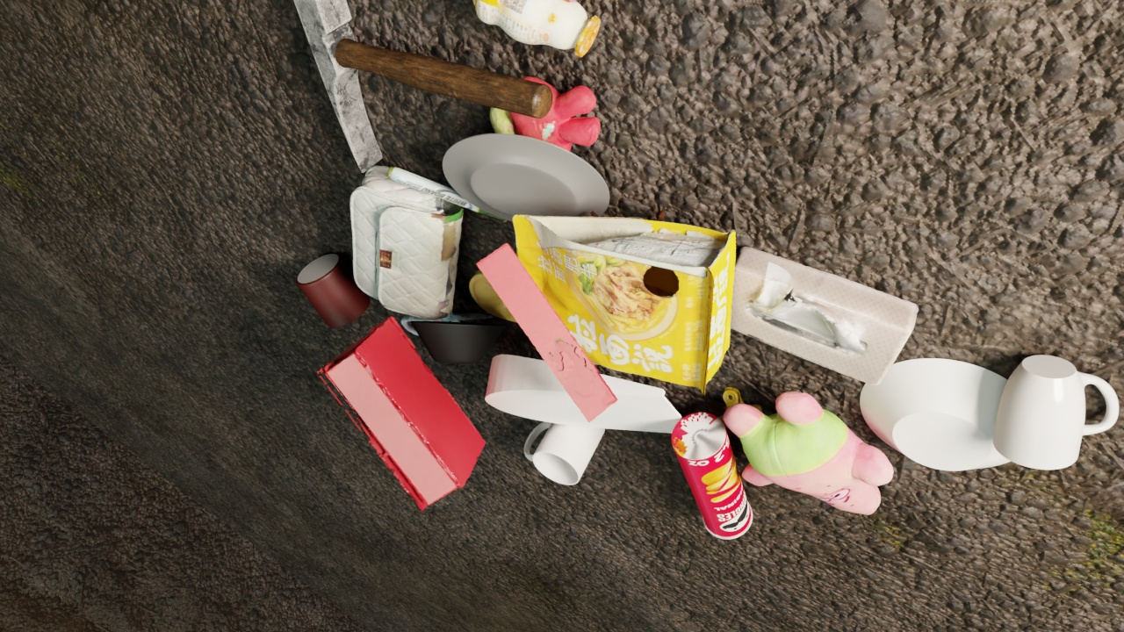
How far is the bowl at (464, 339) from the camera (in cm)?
105.5
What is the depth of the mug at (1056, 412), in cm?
75.1
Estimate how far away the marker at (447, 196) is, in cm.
92.6
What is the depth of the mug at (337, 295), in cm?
118.0
